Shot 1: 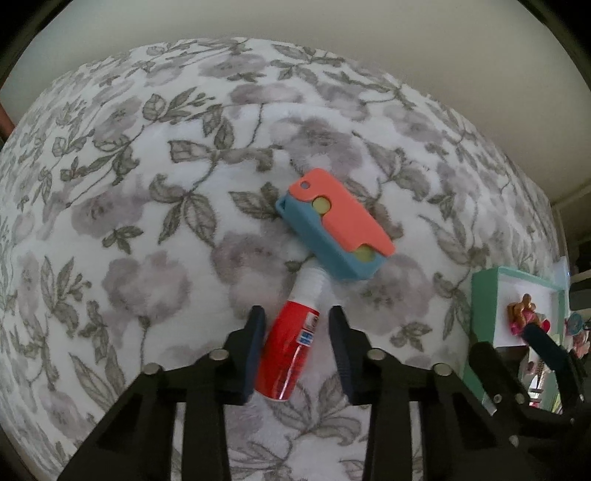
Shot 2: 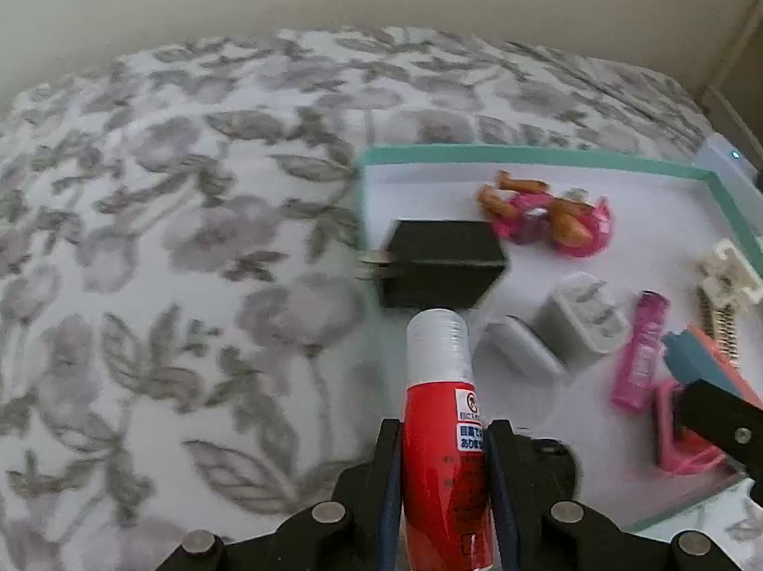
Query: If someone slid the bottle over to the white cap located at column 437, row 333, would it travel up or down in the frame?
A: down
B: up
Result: B
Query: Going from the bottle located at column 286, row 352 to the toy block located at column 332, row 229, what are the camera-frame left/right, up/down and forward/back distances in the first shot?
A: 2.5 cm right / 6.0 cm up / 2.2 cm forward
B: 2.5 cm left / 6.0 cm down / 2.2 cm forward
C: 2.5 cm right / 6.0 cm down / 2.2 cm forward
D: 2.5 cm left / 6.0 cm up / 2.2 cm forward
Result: A
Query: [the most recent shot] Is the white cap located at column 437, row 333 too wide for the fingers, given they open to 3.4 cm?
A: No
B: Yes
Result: A
